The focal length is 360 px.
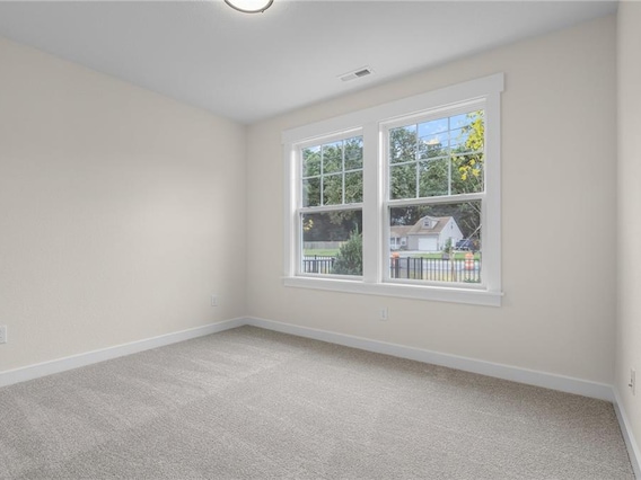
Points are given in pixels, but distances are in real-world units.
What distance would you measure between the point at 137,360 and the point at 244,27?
2.92 m

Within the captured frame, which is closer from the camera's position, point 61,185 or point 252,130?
point 61,185

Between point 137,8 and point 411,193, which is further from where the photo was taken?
point 411,193

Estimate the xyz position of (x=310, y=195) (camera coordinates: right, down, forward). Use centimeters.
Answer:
(-12, -53, 421)

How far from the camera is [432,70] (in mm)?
3169

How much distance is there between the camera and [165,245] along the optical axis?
3720mm

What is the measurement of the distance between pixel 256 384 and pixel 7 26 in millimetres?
3138

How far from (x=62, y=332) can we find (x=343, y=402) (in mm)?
2389

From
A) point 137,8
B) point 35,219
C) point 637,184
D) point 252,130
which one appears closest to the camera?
point 637,184

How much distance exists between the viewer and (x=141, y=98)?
11.4 ft

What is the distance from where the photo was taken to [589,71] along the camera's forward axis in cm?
250

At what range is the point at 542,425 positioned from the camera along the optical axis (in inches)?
83.4

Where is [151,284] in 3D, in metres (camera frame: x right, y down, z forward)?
(-1.72, 0.45, 3.60)

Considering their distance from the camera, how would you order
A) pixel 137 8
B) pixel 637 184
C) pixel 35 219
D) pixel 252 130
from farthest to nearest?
pixel 252 130 > pixel 35 219 > pixel 137 8 > pixel 637 184

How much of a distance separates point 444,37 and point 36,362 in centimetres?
402

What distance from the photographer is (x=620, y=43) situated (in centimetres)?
228

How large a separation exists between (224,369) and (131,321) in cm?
114

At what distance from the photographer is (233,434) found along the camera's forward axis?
1.99m

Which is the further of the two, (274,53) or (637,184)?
(274,53)

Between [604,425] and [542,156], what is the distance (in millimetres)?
1782

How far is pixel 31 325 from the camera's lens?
2.75 meters

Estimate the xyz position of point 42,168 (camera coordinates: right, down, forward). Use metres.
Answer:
(-2.23, -0.57, 2.81)

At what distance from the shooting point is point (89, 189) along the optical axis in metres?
3.11
